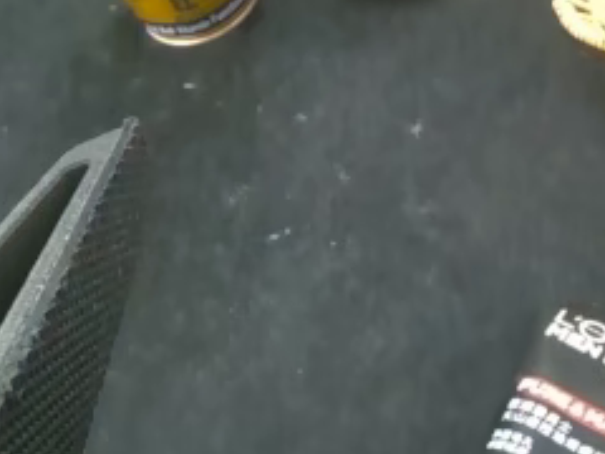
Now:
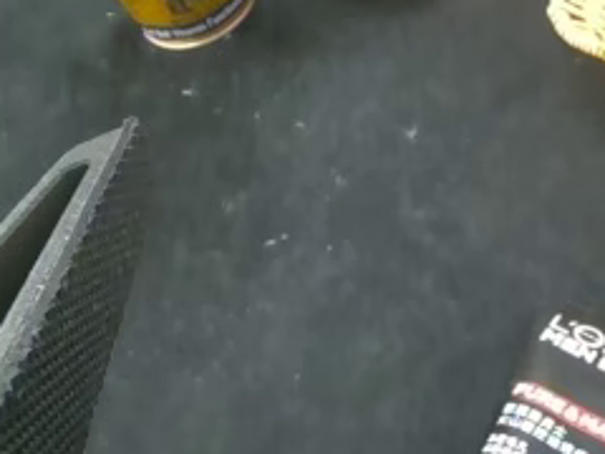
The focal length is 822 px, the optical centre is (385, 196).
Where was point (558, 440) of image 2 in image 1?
[563, 435]
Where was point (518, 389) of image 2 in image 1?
[523, 384]
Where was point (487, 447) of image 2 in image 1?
[492, 443]
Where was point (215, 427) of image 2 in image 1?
[218, 422]
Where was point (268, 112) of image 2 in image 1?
[271, 105]
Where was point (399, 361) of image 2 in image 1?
[403, 357]
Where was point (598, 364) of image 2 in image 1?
[604, 359]
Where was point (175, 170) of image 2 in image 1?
[177, 164]
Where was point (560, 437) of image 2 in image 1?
[566, 433]
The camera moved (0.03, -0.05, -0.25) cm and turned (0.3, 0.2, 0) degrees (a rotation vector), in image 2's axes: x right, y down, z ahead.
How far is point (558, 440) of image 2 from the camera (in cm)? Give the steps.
In image 1: (563, 435)
Lens distortion: small
Without the rotation = (563, 435) rotated by (-0.3, -0.2, 0) degrees = (560, 439)
Parallax in x = 560 − 558 = 2 px, too small to triangulate
Depth by eye ≈ 25.0 cm
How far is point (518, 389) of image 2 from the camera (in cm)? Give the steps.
In image 1: (523, 384)
Lens distortion: small
Without the rotation = (523, 384) rotated by (-0.3, -0.2, 0) degrees = (520, 388)
Parallax in x = 520 − 518 = 2 px, too small to triangulate
Depth by eye ≈ 26.7 cm
